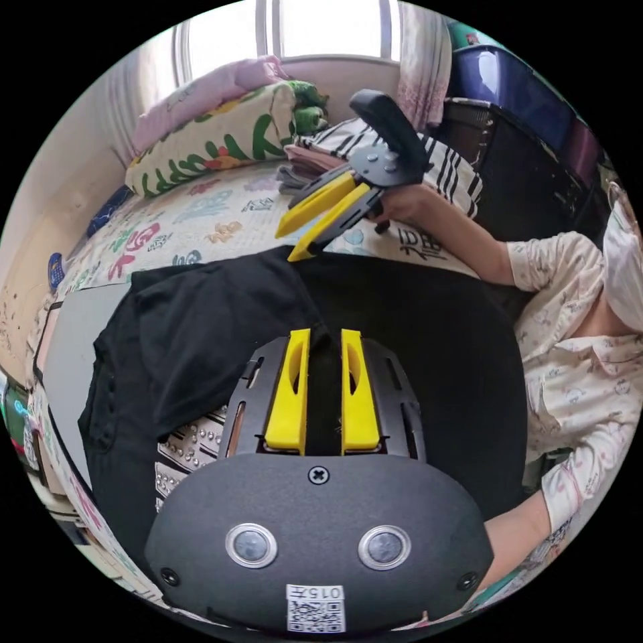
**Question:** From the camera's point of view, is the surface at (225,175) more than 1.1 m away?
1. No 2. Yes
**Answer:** 1.

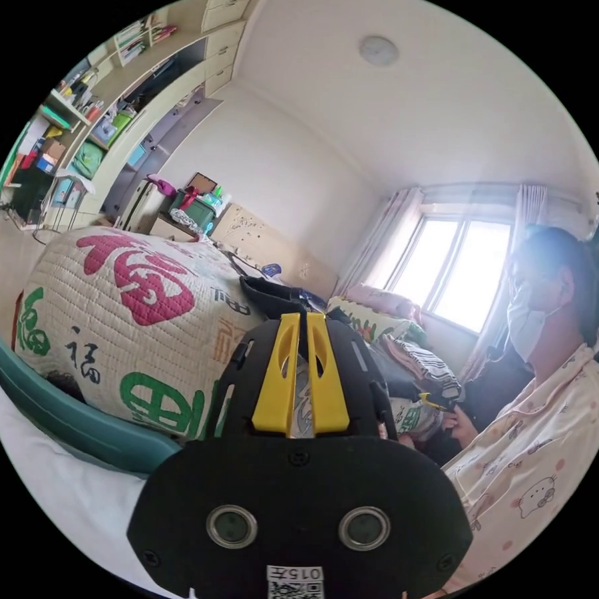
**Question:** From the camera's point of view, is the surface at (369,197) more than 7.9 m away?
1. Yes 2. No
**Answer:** 2.

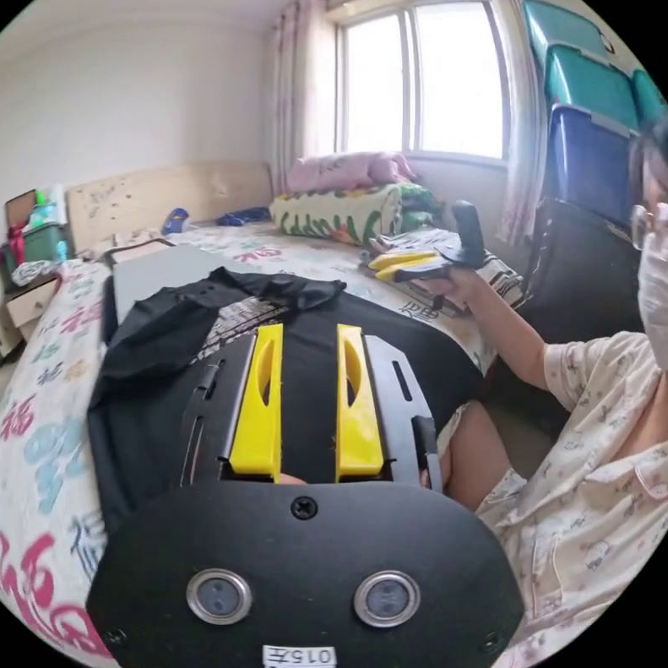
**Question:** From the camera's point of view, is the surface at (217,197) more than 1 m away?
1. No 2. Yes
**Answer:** 2.

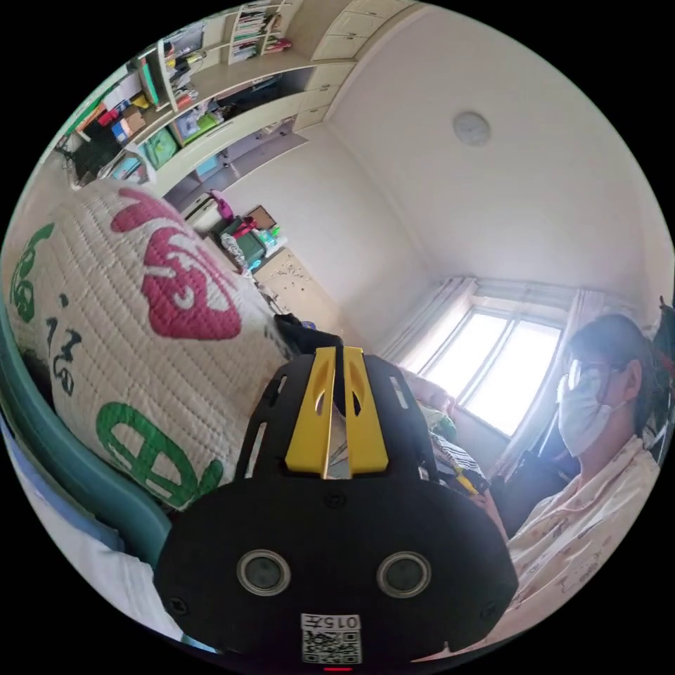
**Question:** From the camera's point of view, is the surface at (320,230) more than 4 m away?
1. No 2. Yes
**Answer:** 1.

